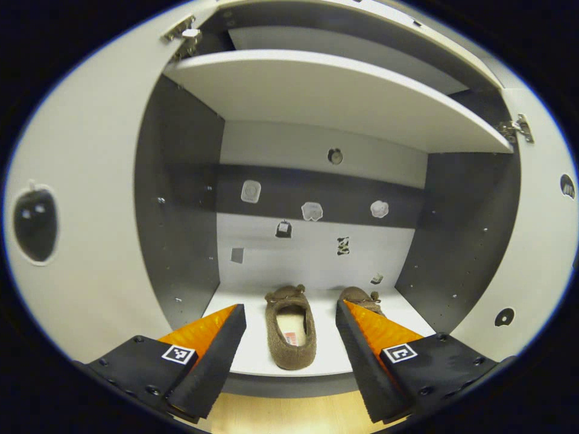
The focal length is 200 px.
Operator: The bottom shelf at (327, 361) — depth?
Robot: 23.2cm
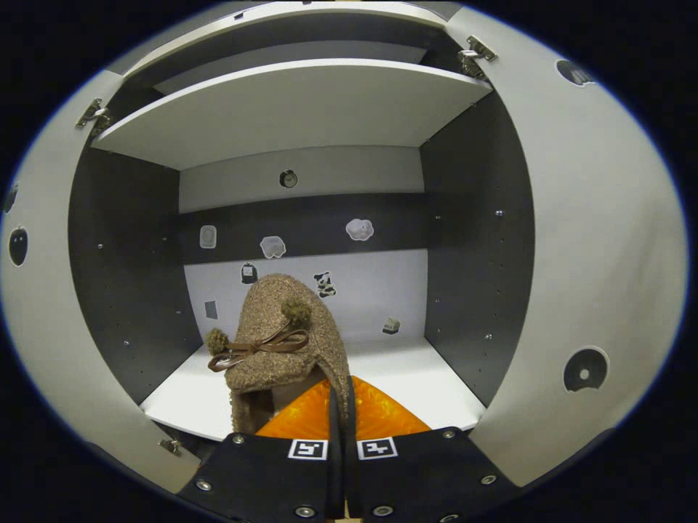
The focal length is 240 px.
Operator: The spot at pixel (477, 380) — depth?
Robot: 25.5cm
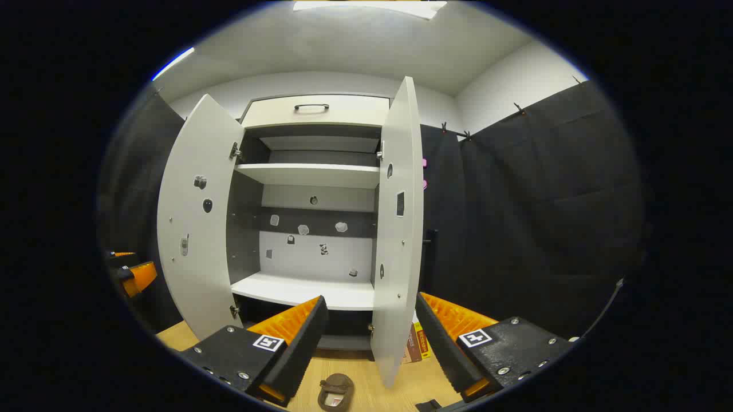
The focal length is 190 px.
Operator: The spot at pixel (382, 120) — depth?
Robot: 59.6cm
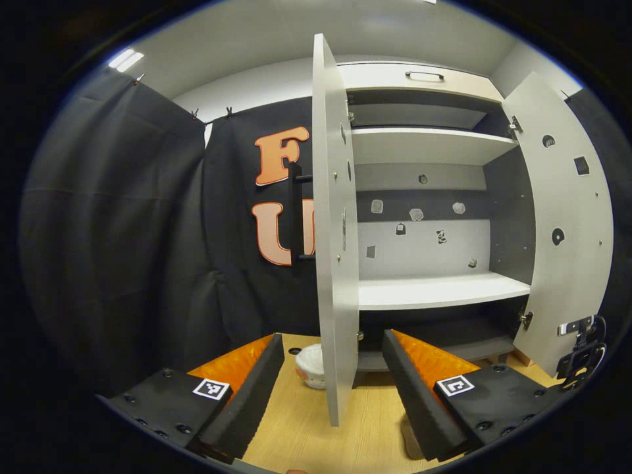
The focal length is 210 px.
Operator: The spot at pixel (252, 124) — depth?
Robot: 98.5cm
